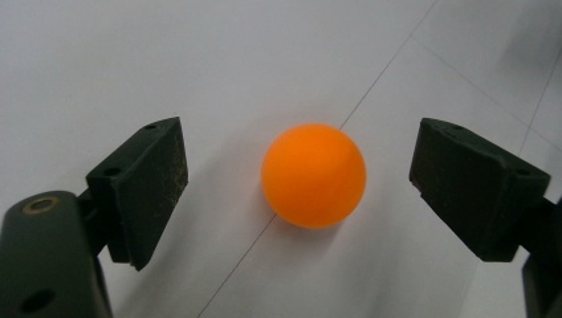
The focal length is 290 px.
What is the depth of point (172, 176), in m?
0.090
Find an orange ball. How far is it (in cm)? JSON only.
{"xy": [314, 175], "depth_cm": 9.5}
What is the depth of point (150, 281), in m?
0.107
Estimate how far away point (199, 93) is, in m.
0.136
